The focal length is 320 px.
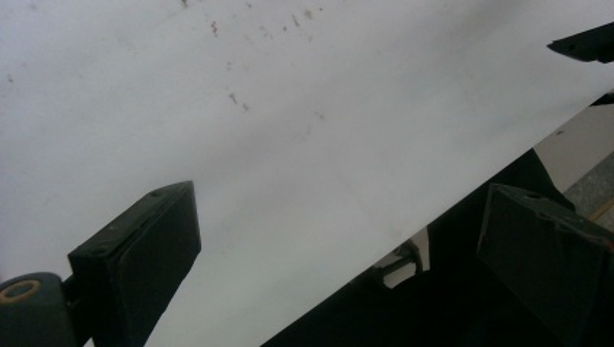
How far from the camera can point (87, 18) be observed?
0.183 m

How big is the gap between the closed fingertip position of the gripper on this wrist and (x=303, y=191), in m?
0.116

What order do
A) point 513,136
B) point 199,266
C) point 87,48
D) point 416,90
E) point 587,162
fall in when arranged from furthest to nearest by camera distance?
1. point 587,162
2. point 513,136
3. point 416,90
4. point 199,266
5. point 87,48

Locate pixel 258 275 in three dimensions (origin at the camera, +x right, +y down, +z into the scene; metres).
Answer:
(-0.036, 0.074, 0.229)

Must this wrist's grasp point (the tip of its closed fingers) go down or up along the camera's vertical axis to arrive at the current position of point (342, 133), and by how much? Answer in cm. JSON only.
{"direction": "up", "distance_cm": 3.7}

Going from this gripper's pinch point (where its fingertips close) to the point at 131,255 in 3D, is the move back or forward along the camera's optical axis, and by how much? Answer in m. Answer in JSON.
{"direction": "back", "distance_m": 0.049}

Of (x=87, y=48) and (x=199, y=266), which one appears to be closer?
(x=87, y=48)

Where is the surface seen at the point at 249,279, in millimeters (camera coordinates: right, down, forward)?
(-42, 77, 228)

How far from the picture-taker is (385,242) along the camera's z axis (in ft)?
0.825

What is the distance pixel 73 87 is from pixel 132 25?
2.02 inches

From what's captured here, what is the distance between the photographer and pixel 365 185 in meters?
0.241

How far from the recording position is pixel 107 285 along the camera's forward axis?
6.0 centimetres

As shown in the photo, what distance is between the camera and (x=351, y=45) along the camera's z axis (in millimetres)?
222

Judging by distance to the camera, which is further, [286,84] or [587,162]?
[587,162]

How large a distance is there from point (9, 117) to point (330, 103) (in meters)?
0.195

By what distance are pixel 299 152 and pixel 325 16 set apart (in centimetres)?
9.5

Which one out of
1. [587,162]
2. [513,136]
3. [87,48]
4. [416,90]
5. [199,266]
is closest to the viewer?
[87,48]

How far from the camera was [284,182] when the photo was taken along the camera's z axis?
0.225 m

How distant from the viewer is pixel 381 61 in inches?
9.04

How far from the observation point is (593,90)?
0.911 feet

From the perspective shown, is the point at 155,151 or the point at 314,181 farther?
the point at 314,181

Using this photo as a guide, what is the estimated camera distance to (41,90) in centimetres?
18.2

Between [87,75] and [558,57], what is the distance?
0.356m

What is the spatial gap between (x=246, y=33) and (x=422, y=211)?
188 millimetres

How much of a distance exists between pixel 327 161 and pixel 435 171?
0.091 meters

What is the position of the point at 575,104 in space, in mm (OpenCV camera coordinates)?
(237, -61, 276)

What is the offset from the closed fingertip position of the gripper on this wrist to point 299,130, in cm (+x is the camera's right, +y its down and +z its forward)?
(-1.5, -3.8, 10.8)
